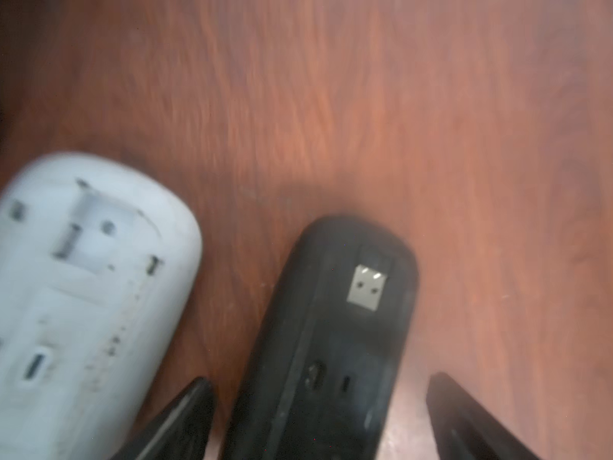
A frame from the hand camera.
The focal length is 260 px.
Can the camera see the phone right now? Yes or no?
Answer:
No.
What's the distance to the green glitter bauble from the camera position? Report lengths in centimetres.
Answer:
I can't tell, because I don't see any green glitter bauble.
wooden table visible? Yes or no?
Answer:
Yes.
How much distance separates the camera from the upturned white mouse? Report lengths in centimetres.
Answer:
Looks like 7.7 centimeters.
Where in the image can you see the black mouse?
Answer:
[340, 326]
